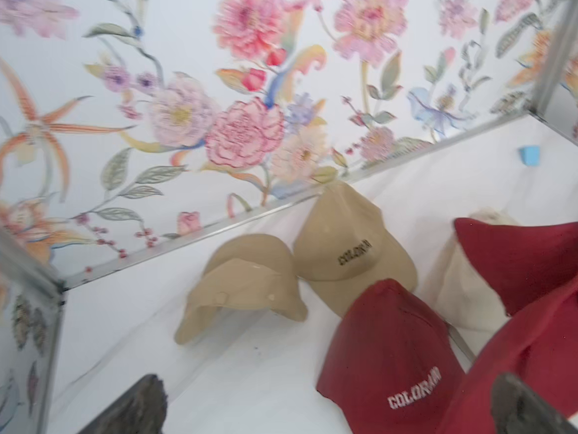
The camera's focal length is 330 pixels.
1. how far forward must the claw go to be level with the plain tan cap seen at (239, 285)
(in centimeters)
31.4 cm
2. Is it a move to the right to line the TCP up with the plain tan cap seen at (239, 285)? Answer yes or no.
no
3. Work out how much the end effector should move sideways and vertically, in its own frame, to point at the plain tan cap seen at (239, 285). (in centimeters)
left by 12.9 cm / down by 22.3 cm
